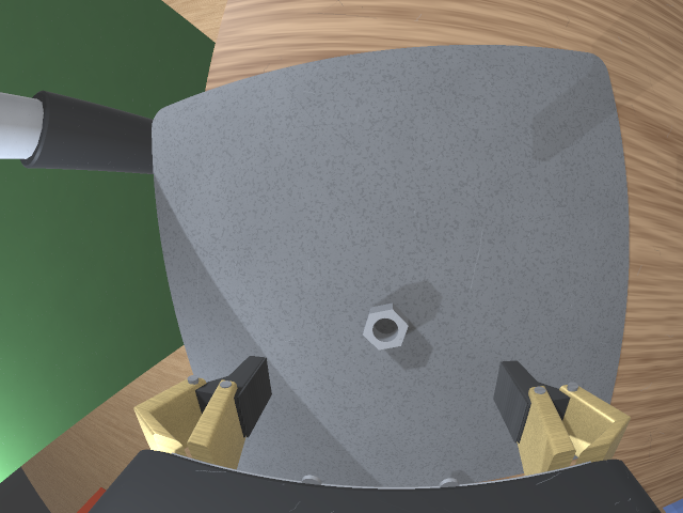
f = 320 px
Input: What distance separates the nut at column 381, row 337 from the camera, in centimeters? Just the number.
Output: 20.6
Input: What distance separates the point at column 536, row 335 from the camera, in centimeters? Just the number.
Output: 19.4
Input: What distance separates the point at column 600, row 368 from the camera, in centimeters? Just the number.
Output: 18.8
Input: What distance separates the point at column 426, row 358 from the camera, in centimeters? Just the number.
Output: 21.1
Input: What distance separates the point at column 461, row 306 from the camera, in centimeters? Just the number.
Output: 20.1
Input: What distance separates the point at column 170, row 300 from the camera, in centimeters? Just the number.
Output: 70.5
